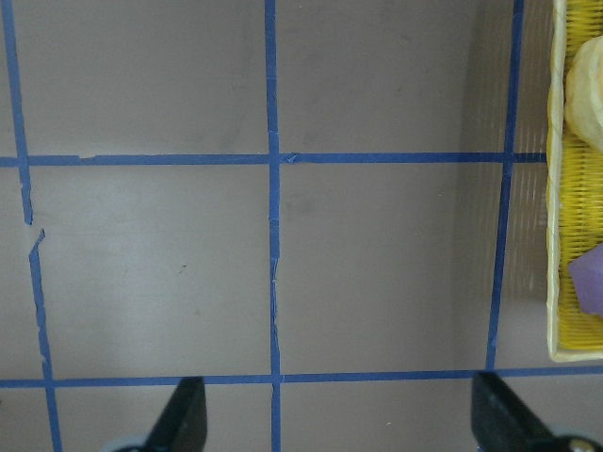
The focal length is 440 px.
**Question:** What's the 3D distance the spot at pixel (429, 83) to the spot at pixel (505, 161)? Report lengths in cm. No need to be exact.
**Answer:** 11

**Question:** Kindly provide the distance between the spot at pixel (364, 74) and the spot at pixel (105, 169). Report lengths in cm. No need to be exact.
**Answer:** 27

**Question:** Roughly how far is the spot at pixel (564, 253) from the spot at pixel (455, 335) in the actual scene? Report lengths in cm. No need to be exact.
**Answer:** 14

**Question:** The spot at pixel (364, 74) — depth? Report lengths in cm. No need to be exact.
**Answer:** 42

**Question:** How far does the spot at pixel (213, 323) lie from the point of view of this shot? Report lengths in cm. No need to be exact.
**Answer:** 47

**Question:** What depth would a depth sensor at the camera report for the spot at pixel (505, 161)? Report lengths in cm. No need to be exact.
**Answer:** 44

